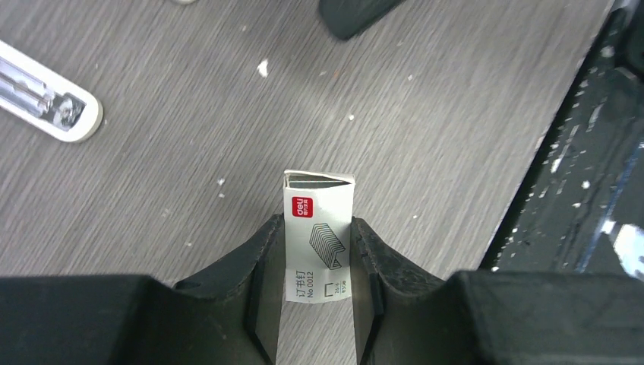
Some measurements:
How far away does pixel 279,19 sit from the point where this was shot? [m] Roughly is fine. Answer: 0.21 meters
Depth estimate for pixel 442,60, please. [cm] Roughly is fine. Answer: 22 centimeters
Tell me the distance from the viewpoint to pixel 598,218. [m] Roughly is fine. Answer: 0.24 meters
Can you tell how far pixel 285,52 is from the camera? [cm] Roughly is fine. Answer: 21 centimeters
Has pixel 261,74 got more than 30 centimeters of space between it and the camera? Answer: no
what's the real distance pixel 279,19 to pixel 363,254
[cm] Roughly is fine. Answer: 17 centimeters
